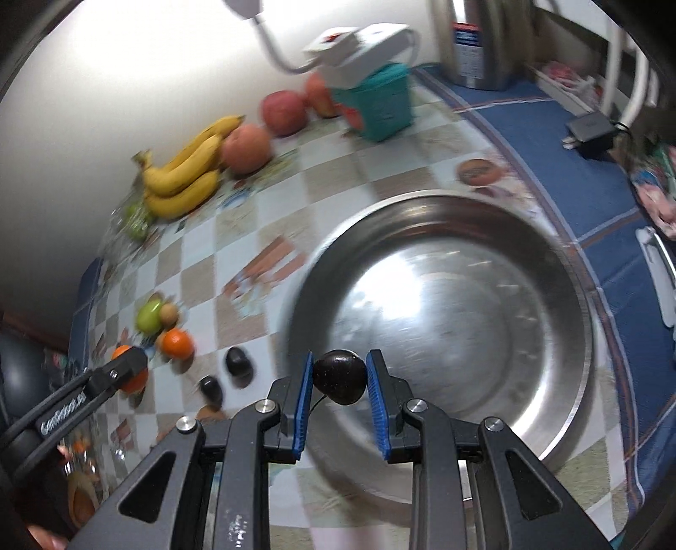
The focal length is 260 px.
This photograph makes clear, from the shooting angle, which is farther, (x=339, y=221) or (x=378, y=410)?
(x=339, y=221)

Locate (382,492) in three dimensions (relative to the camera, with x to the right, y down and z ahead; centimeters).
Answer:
(3.0, 13.2, 13.1)

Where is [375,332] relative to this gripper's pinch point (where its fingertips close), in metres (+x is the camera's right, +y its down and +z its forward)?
(0.030, -0.004, 0.075)

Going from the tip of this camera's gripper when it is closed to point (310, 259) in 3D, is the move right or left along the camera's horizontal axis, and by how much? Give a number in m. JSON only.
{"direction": "left", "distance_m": 0.022}

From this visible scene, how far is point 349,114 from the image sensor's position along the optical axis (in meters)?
0.263

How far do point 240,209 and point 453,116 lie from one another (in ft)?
1.016

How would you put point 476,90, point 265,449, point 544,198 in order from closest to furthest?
point 265,449 → point 544,198 → point 476,90

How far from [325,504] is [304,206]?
0.965ft

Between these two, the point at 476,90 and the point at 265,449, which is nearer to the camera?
the point at 265,449

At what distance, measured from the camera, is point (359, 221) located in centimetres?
20.6

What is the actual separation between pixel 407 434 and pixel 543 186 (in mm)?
274

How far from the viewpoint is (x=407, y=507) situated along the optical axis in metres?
0.143

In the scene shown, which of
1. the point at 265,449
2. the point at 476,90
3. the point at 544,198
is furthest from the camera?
the point at 476,90

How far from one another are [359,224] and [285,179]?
15.2cm

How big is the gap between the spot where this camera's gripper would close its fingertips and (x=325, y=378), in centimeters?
1.2

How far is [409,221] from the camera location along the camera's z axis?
208 mm

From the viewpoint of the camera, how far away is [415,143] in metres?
0.259

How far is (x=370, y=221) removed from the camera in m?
0.207

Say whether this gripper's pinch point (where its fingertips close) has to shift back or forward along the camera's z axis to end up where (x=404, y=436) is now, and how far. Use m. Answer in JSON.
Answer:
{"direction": "back", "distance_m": 0.058}

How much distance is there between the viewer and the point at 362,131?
0.277m

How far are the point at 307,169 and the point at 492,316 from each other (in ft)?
0.859

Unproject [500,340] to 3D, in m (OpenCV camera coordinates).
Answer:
(0.125, 0.038, 0.167)

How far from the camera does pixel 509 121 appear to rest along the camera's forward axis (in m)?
0.230

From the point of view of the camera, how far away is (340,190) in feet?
0.867

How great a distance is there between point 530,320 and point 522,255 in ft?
0.172

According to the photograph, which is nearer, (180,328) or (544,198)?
(544,198)

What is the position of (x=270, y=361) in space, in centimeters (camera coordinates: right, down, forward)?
(-6.1, 6.4, 22.5)
